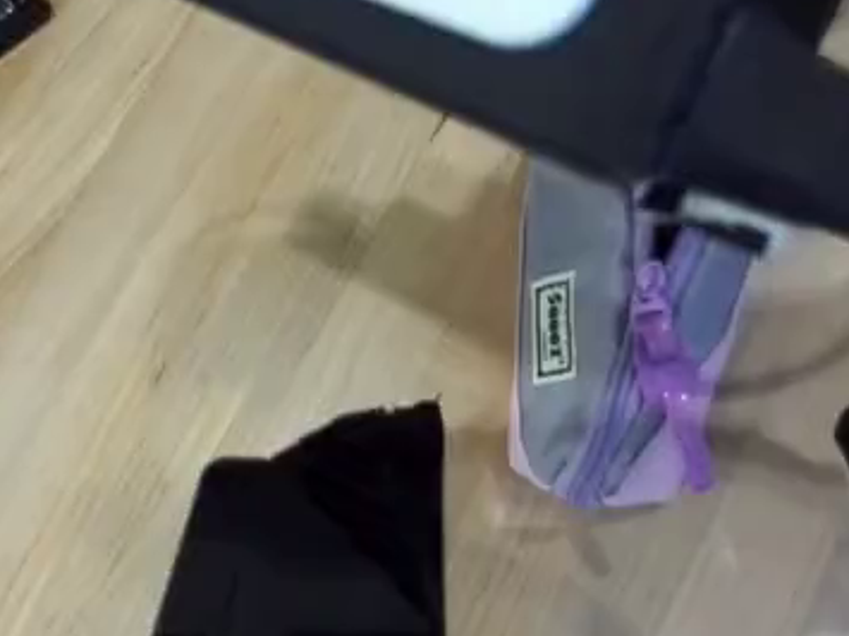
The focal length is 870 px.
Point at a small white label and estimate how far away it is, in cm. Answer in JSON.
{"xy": [556, 367], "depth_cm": 31.1}
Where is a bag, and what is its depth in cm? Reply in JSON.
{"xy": [630, 276], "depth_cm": 28.2}
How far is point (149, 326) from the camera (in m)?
0.393
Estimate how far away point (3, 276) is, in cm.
40.6
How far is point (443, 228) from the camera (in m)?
0.386
